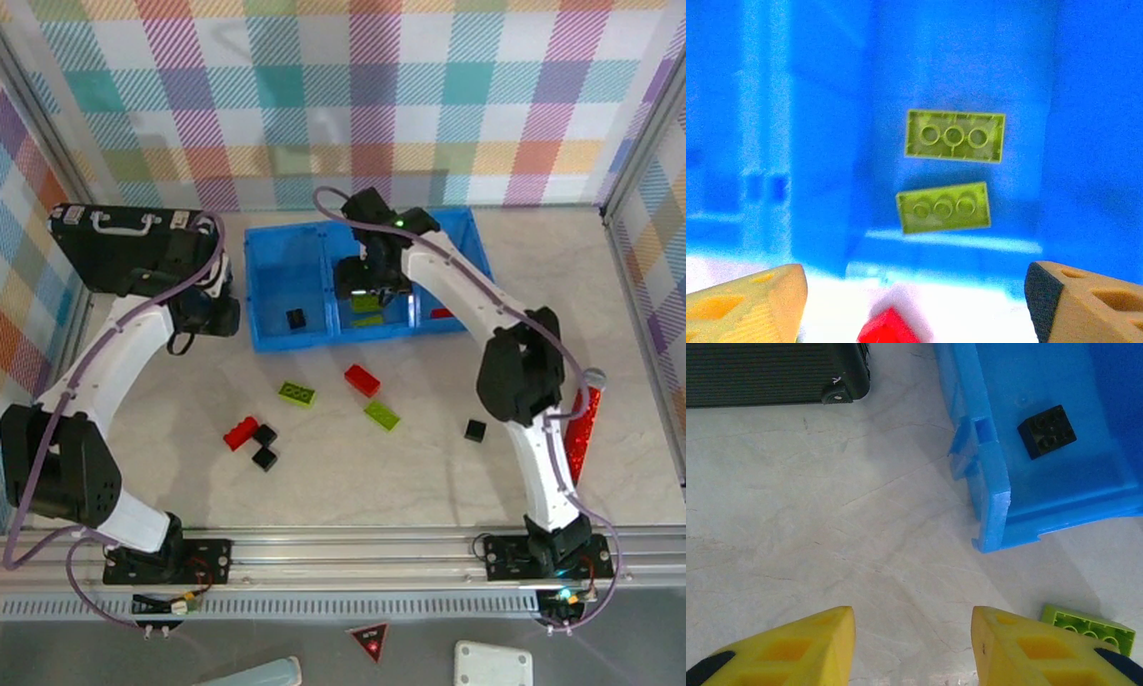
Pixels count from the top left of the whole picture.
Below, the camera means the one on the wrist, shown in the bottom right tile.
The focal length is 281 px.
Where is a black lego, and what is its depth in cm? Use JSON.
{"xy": [1046, 429], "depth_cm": 22.3}
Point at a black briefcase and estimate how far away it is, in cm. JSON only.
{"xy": [771, 371], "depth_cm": 18.2}
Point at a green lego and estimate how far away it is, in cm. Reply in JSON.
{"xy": [1090, 625], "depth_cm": 22.2}
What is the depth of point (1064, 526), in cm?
18.7
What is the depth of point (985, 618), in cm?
7.8
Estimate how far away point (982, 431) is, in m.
0.136
